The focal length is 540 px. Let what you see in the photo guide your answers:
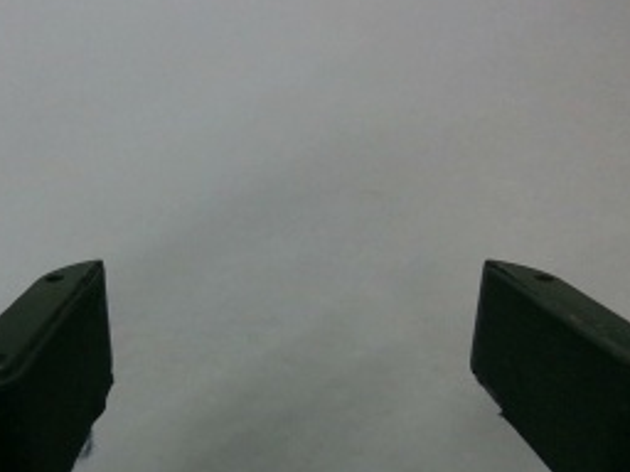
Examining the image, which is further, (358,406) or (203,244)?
(203,244)

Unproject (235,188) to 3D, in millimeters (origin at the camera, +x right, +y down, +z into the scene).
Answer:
(-25, -15, 163)

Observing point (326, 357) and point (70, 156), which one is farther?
point (70, 156)

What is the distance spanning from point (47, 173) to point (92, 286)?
0.100m

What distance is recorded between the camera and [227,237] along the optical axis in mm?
154

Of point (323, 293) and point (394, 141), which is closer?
point (323, 293)

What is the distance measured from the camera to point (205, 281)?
14.6 centimetres

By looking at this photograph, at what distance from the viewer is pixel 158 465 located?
121mm

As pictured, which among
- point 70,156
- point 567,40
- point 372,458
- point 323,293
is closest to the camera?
point 372,458

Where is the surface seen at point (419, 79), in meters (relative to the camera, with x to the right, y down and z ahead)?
(0.034, -0.052, 0.184)

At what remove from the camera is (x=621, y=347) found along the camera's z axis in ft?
0.234

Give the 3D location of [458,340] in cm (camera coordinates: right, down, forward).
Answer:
(3.5, 2.6, 13.7)

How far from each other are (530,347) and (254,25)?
160mm

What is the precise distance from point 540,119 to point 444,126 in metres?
0.029

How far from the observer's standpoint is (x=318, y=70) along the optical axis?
18.8cm

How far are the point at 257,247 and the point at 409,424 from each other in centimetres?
6.2

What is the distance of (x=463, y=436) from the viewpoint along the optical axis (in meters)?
0.126

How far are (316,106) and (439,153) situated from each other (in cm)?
4.2

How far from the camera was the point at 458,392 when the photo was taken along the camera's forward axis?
0.429 feet

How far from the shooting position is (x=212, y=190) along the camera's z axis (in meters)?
0.162

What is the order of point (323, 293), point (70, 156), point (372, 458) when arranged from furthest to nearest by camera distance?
point (70, 156) > point (323, 293) > point (372, 458)

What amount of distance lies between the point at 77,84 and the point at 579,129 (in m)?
0.167

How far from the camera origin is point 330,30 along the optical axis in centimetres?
19.8
